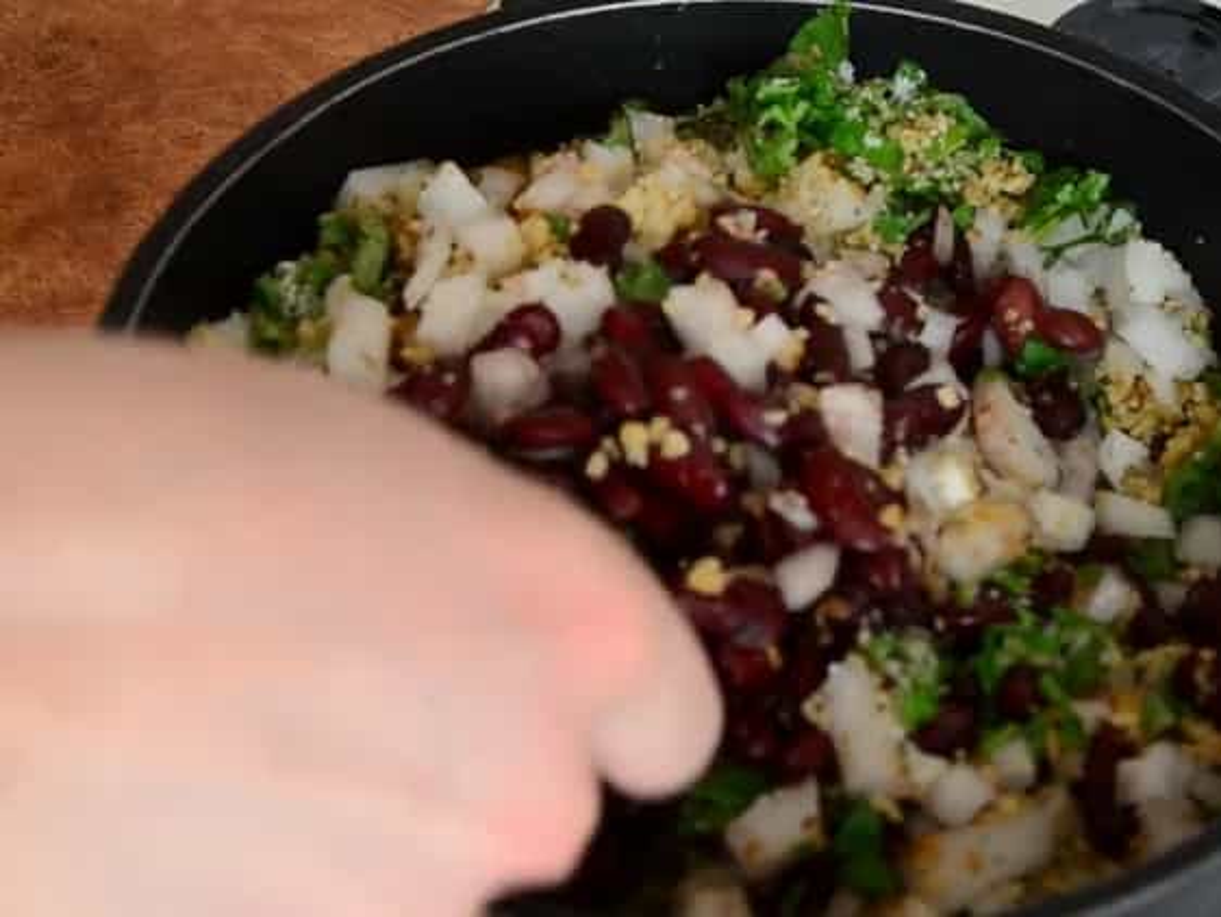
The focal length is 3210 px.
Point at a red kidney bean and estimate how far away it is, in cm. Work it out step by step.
Location: (1102, 794)
Endpoints: (1102, 724), (1106, 855)
Size in pixels = sqrt((1106 - 1102)**2 + (855 - 724)**2) = 131 px
Actual size ~ 2.0 cm
Distance = focal length * actual size / size in pixels = 3210 * 2.0 / 131 = 49.0 cm
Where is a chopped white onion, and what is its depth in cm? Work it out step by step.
Location: (863, 729)
Endpoints: (846, 659), (880, 794)
Size in pixels = sqrt((880 - 846)**2 + (794 - 659)**2) = 139 px
Actual size ~ 2.1 cm
Distance = focal length * actual size / size in pixels = 3210 * 2.1 / 139 = 48.5 cm
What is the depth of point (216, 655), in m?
0.40
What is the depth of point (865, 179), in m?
0.57
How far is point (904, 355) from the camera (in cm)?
52.7
